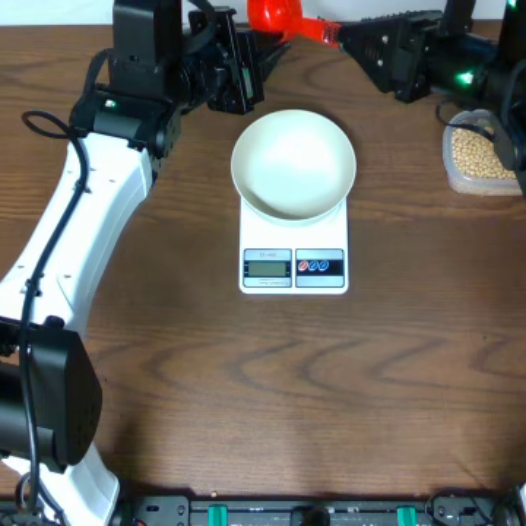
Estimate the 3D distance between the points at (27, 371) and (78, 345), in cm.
7.8
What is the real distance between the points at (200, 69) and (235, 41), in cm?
4.6
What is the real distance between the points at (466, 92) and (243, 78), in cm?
21.7
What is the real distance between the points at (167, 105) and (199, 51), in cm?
9.1
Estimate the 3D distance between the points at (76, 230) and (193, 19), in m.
0.299
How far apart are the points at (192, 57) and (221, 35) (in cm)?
4.4
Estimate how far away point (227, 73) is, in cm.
65.9
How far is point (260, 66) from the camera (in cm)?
67.7
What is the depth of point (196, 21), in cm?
67.6
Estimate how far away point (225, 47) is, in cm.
65.7
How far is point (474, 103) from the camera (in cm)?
59.3
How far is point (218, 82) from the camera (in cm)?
65.7
